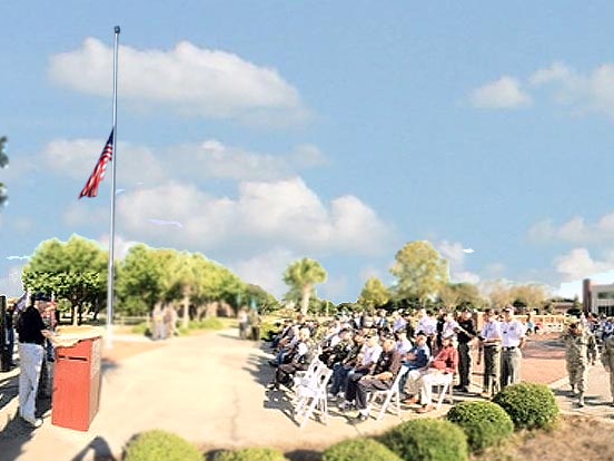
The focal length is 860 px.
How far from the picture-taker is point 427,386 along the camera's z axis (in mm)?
12488

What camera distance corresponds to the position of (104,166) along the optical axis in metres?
5.49

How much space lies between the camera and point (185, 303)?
5.63 meters

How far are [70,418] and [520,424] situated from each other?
641 cm

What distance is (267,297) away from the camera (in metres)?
5.94

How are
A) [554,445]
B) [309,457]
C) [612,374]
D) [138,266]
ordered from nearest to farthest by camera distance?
[138,266] → [309,457] → [554,445] → [612,374]

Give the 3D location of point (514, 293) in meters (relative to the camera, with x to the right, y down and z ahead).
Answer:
(2.66, 0.81, 11.41)

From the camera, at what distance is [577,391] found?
15.8 meters

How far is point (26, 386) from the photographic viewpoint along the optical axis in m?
8.08

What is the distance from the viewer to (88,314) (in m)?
6.09

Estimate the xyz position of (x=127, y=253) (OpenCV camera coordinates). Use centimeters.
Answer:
(-121, 15, 571)

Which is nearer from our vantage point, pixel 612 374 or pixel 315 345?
pixel 315 345

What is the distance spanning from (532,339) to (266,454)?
112ft

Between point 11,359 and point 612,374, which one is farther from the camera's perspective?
point 612,374

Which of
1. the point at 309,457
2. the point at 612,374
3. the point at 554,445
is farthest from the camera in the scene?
the point at 612,374

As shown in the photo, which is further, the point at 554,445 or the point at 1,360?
the point at 554,445

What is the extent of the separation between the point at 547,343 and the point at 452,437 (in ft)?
92.8

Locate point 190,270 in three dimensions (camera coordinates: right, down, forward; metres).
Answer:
(-0.78, 0.26, 5.70)

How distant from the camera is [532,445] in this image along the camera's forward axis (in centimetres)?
1123

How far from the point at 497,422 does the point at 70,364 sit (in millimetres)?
5418

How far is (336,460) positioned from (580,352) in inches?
344

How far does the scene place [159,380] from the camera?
6097 millimetres

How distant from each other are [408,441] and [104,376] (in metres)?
3.35
